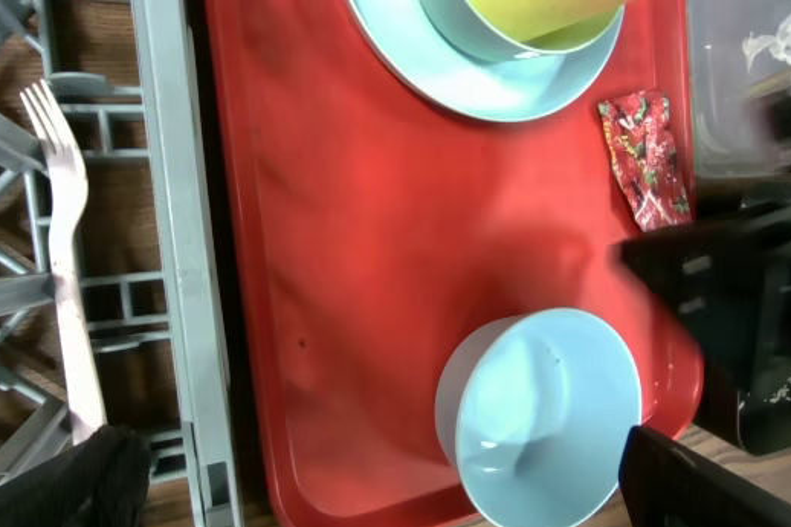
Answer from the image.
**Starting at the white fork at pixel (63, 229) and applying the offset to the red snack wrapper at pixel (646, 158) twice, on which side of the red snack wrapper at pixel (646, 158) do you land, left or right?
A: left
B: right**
B

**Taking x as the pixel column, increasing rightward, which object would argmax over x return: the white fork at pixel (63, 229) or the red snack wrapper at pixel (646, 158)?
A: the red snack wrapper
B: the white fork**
A

